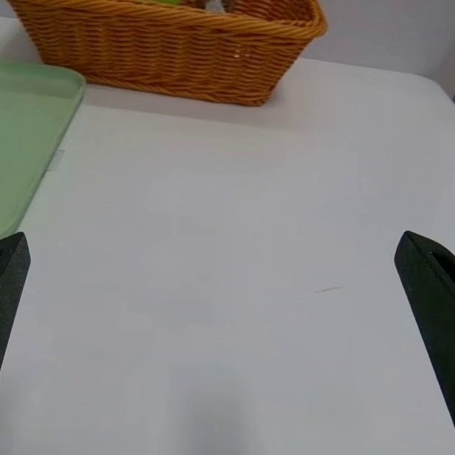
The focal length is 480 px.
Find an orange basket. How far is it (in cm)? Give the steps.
Position in the image: (172, 48)
Opposite edges: (38, 53), (300, 53)
Size in the image = 300 - 38 = 262 px
Actual size ≈ 24.4 cm
Depth = focal length · actual size / size in the image = 480 · 24.4 / 262 = 44.7 cm
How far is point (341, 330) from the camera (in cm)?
27.4
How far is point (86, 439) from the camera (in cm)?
21.2
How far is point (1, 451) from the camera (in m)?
0.20
